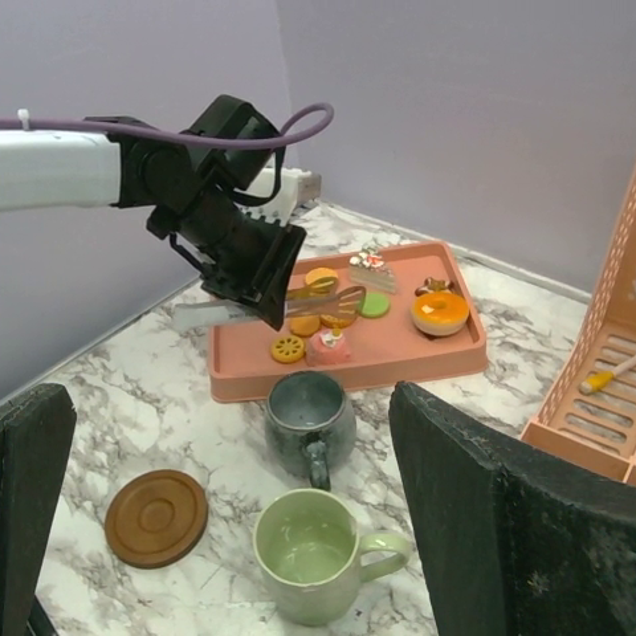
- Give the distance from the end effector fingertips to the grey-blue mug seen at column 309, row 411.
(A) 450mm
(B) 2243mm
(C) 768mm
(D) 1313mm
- (A)
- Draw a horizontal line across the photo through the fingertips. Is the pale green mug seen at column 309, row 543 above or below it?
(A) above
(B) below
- (B)
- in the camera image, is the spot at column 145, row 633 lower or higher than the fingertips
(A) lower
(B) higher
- (A)
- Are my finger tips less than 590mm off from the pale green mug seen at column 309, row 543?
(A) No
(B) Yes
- (B)
